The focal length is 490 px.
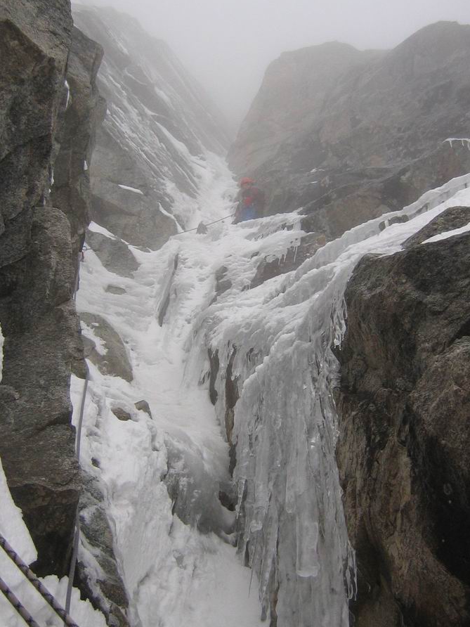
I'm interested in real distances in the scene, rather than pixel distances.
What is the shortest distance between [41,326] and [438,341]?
362 cm

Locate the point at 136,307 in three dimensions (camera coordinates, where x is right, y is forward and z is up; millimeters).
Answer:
(-2330, 11545, 137)

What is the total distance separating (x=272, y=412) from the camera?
5.58m

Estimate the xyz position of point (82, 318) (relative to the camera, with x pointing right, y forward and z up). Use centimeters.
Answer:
(-287, 914, -10)

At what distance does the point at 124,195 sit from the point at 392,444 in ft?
44.8

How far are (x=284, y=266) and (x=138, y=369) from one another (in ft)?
13.3

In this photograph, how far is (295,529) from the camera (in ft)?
15.6

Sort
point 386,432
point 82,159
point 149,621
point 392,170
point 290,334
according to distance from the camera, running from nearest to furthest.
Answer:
point 386,432 → point 149,621 → point 290,334 → point 82,159 → point 392,170

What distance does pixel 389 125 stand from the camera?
20.5m

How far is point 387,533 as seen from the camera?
3419 mm

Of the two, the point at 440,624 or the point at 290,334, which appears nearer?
the point at 440,624

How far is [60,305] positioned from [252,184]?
1439 centimetres

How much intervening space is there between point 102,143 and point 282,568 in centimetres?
1523

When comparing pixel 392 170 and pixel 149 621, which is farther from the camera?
pixel 392 170

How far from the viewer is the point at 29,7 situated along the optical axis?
468 centimetres

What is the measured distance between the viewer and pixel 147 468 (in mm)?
5716

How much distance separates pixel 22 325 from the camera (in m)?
4.78

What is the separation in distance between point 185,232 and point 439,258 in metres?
12.8

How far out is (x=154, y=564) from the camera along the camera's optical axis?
206 inches

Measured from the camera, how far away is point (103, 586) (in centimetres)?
396

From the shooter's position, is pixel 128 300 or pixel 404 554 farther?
pixel 128 300

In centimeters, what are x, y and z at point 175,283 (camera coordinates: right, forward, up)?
(-146, 1208, 73)

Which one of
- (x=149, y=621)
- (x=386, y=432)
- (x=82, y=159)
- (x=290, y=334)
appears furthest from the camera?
(x=82, y=159)
